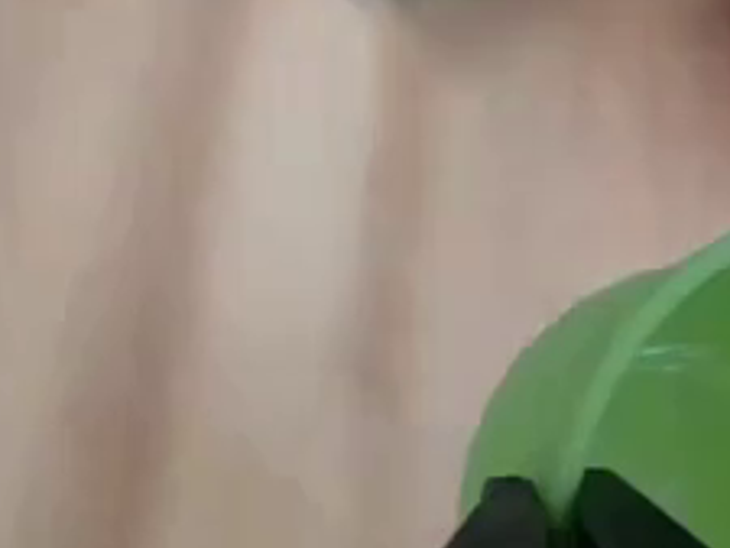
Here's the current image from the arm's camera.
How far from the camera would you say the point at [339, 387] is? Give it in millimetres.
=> Approx. 243 mm
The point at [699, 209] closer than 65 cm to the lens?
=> Yes
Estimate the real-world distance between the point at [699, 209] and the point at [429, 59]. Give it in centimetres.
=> Approx. 8.3 cm
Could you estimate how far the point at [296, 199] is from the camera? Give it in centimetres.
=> Approx. 26.1 cm
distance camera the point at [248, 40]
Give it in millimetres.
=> Approx. 276 mm
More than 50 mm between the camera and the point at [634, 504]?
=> Yes
